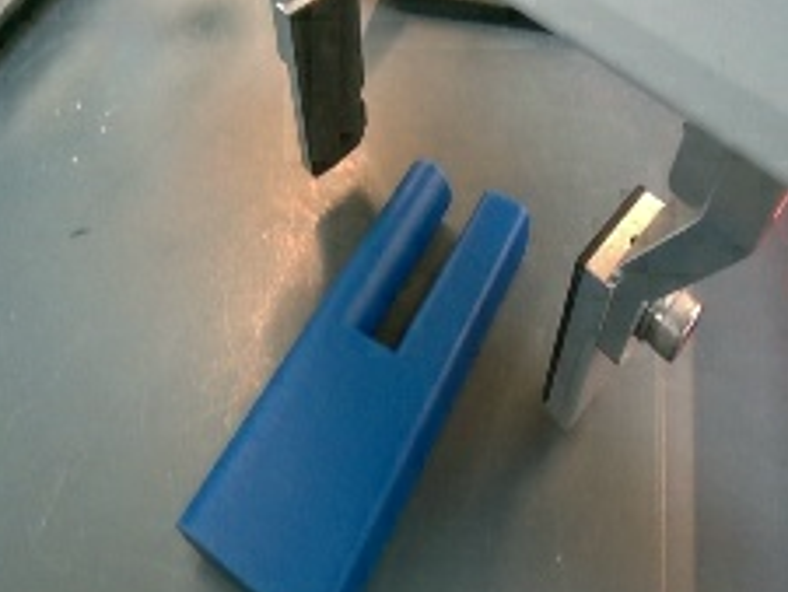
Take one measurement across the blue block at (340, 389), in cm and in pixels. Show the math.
Physical span ≈ 3.8 cm
Opposite edges: (284, 361), (435, 436)
Apparent span = √((435 − 284)² + (436 − 361)²) = 169 px
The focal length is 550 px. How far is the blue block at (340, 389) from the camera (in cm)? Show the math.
Distance = focal length × physical span / apparent span = 550 × 3.8 / 169 = 12.4 cm
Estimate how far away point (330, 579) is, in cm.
10.6
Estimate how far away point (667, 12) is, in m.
0.061
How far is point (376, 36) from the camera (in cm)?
21.6
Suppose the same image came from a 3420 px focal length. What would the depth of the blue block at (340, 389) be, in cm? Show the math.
Distance = focal length × physical span / apparent span = 3420 × 3.8 / 169 = 76.9 cm
